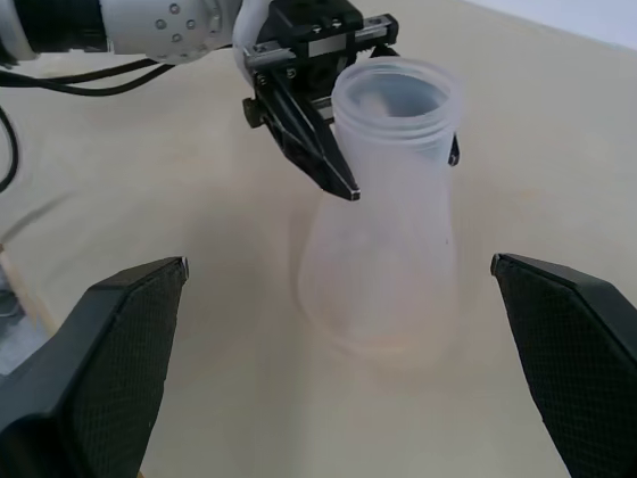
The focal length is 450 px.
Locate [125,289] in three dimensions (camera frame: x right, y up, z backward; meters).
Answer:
(-0.032, -0.008, -0.074)

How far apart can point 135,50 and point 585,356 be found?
9.66 inches

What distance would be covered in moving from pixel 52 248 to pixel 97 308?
25.2cm

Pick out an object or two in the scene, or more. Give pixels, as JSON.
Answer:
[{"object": "frosty clear plastic bottle", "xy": [388, 197]}]

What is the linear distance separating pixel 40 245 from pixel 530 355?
297 millimetres

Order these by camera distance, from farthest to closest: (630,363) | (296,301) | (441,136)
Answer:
(296,301), (441,136), (630,363)

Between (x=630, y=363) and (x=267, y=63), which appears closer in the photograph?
(x=630, y=363)

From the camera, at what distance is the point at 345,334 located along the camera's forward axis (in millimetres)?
240

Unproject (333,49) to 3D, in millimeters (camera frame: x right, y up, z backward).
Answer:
(7, 84, -198)

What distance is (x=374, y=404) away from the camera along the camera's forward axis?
0.214 m

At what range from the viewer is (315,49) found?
0.194m

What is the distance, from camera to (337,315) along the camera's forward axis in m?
0.240

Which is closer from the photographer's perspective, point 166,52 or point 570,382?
point 570,382

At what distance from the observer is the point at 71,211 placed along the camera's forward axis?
0.306 metres

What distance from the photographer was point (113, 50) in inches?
9.20

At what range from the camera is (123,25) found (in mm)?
221

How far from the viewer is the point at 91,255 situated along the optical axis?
11.01 inches

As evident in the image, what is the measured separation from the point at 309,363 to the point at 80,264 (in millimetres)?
158
